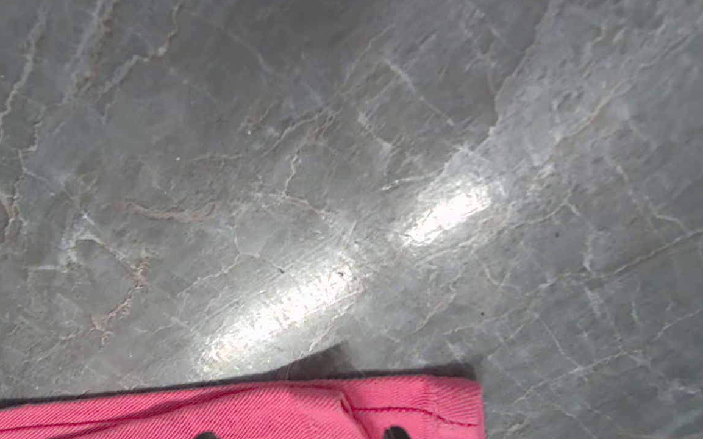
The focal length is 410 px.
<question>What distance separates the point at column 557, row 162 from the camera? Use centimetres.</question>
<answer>about 12.8 cm</answer>
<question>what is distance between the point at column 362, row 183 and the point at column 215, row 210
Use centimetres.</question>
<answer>about 4.8 cm</answer>
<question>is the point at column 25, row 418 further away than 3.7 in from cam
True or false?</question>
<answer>true</answer>
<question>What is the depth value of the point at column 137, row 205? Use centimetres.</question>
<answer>about 12.8 cm</answer>
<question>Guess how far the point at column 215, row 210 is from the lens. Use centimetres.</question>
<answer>about 13.0 cm</answer>
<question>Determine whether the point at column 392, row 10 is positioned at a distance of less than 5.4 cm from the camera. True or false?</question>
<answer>false</answer>
